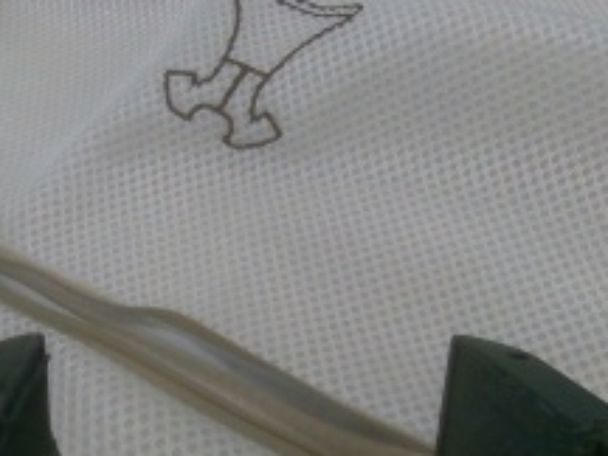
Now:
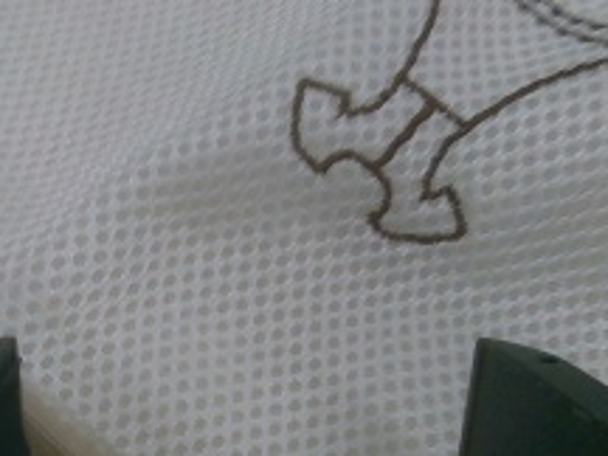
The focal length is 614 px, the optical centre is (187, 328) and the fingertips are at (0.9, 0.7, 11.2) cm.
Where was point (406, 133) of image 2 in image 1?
[233, 87]
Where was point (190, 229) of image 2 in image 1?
[119, 167]
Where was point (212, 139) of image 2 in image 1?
[121, 113]
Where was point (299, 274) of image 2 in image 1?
[188, 179]
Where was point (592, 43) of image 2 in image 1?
[331, 17]
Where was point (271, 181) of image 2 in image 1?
[160, 130]
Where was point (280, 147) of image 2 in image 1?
[161, 110]
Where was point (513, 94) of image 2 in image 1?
[290, 53]
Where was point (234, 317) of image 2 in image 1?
[154, 209]
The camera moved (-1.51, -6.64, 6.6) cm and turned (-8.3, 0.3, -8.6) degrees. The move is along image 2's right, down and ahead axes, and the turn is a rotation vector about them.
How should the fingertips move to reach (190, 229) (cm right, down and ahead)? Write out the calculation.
In image 1: (119, 167)
Lens distortion: small
With the camera's turn undone = (119, 167) rotated by (8.3, -0.3, 8.6) degrees = (145, 58)
Shift in y = 58 - 229 = -171 px
Pixels from centre = 58 - 328 = -270 px
Depth = (focal length · move down - pixels from centre · move ahead) / shift = (614 · (-6.64) - (-270) · 6.6) / (-171) = (-4076.96 - (-1782)) / (-171) = -2294.96 / (-171) = 13.4 cm
Right of the camera = (x - centre x) · depth / focal length = (190 - 187) · 13.4 / 614 = 0.1 cm
Down from the camera = (y - centre y) · depth / focal length = (229 - 328) · 13.4 / 614 = -2.2 cm
Offset = (right, down, depth) - fingertips = (0.1, -2.2, 13.4) - (0.9, 0.7, 11.2) = (-0.8, -2.9, 2.2) cm
Between the fingers? no
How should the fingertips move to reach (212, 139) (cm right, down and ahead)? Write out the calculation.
In image 1: (121, 113)
Lens distortion: small
With the camera's turn undone = (121, 113) rotated by (8.3, -0.3, 8.6) degrees = (155, -1)
Shift in y = -1 - 139 = -140 px
Pixels from centre = -1 - 328 = -329 px
Depth = (focal length · move down - pixels from centre · move ahead) / shift = (614 · (-6.64) - (-329) · 6.6) / (-140) = (-4076.96 - (-2171.4)) / (-140) = -1905.56 / (-140) = 13.6 cm
Right of the camera = (x - centre x) · depth / focal length = (212 - 187) · 13.6 / 614 = 0.6 cm
Down from the camera = (y - centre y) · depth / focal length = (139 - 328) · 13.6 / 614 = -4.2 cm
Offset = (right, down, depth) - fingertips = (0.6, -4.2, 13.6) - (0.9, 0.7, 11.2) = (-0.3, -4.9, 2.4) cm
Between the fingers? no
